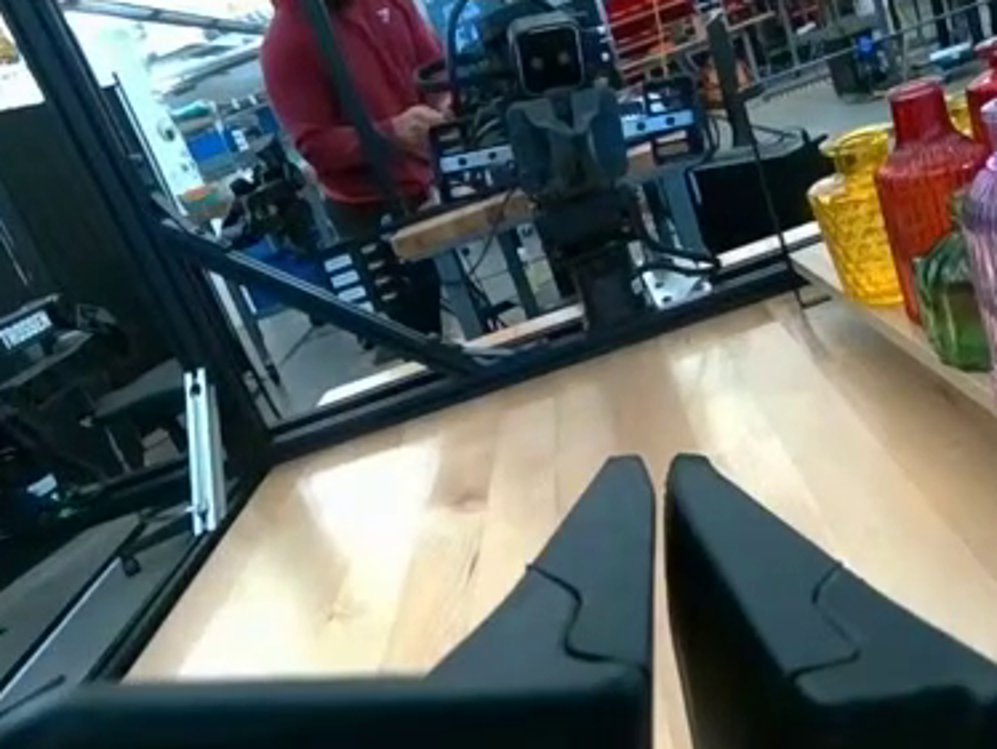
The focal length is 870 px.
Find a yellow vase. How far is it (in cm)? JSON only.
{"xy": [843, 195], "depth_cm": 52.4}
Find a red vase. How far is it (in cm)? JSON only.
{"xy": [926, 171], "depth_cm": 44.3}
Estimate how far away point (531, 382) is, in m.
0.725
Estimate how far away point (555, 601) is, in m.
0.068
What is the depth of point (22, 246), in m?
2.024
